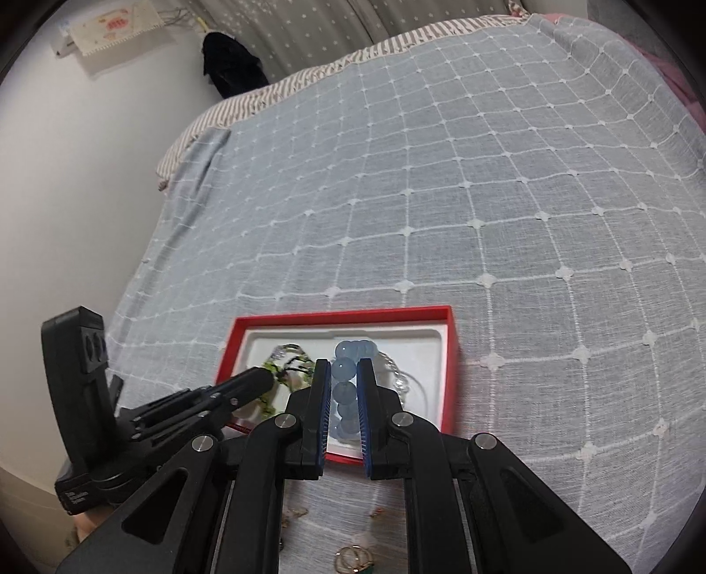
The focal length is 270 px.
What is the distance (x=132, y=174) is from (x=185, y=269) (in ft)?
4.926

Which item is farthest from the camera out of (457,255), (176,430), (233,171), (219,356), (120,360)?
(233,171)

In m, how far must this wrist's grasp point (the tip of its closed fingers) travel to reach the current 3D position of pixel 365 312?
0.051

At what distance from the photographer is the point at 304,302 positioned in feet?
0.924

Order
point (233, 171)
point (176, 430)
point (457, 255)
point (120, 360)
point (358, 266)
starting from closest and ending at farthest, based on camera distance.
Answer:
point (176, 430) → point (457, 255) → point (358, 266) → point (120, 360) → point (233, 171)

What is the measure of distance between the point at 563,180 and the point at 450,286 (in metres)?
0.203

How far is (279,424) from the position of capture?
0.075 meters

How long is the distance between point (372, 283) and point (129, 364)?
53.3 centimetres

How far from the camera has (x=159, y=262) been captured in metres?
0.606

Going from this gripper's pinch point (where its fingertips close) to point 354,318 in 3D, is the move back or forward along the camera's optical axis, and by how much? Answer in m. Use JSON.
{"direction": "forward", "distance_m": 0.049}

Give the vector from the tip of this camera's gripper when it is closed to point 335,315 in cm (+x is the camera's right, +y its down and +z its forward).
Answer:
(-0.8, -2.4, 5.3)

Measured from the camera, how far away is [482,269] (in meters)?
0.211

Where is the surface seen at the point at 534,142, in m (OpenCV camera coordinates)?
(0.268, -0.220, 0.266)

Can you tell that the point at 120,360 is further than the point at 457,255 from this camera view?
Yes

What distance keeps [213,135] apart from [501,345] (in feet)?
3.277

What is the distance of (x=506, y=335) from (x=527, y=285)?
4.9 centimetres

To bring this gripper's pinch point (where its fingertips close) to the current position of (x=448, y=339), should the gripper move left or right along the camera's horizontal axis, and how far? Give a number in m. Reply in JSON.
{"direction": "right", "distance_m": 0.056}

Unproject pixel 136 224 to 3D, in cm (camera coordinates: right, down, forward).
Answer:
(-134.6, -47.5, 131.2)

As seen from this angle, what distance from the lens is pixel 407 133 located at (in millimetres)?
413

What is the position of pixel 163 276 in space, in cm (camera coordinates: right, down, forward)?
(-46.0, -5.5, 57.2)

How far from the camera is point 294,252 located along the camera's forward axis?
0.342 meters

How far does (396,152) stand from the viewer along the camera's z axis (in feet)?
1.272

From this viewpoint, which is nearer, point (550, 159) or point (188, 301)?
point (550, 159)

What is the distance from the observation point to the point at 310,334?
0.200 metres

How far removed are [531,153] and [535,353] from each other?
278 mm

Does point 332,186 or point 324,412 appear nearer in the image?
point 324,412

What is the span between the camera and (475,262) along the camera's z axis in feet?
0.714
